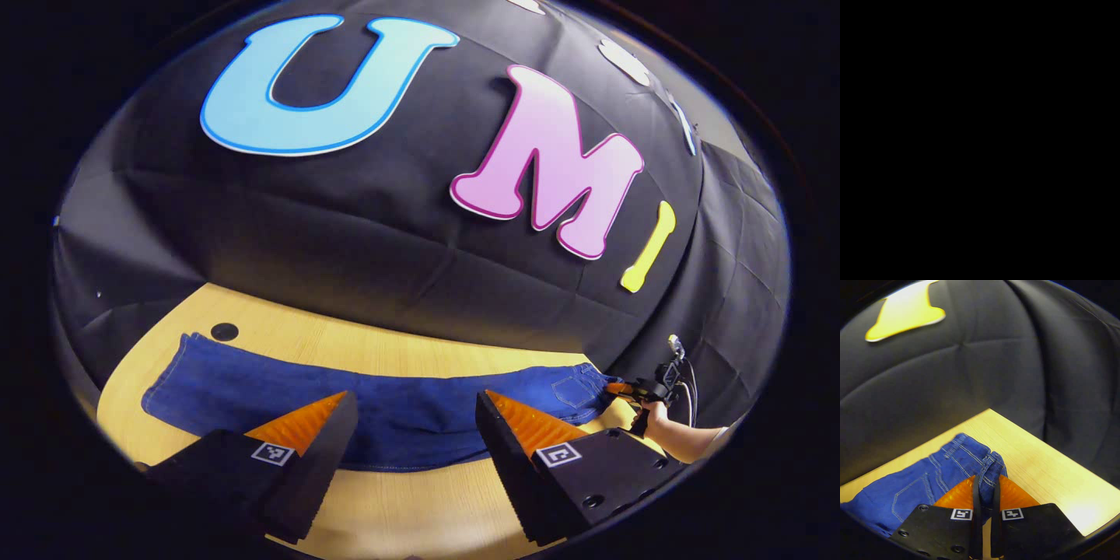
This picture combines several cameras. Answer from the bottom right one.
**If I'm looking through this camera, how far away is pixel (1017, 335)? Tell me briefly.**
Roughly 22 centimetres from the viewpoint.

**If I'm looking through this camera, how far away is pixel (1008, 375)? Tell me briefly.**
Roughly 28 centimetres from the viewpoint.

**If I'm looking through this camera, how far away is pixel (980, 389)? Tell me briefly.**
Roughly 26 centimetres from the viewpoint.

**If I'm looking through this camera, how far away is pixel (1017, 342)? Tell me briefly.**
Roughly 23 centimetres from the viewpoint.

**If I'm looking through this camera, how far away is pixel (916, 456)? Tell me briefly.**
Roughly 26 centimetres from the viewpoint.

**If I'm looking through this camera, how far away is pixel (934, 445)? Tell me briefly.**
Roughly 28 centimetres from the viewpoint.

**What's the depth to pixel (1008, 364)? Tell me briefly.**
Looks like 26 centimetres.

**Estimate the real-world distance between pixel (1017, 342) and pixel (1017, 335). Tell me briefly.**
Roughly 2 centimetres in a straight line.

